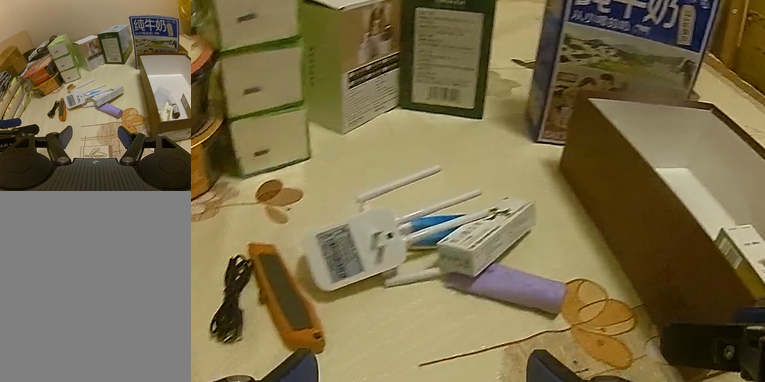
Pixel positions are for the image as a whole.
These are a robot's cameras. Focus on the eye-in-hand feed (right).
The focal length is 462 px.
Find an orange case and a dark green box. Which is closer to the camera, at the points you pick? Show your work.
Orange case: at (290, 295), depth ≈ 39.3 cm
Dark green box: at (448, 38), depth ≈ 60.7 cm
Comparison: 39.3 < 60.7
Closer to the camera: orange case
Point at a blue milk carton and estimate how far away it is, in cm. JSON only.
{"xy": [627, 33], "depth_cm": 51.8}
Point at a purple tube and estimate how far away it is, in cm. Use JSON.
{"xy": [519, 286], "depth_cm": 41.2}
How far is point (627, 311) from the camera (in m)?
0.419
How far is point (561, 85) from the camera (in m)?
0.580
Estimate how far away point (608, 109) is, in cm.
54.2
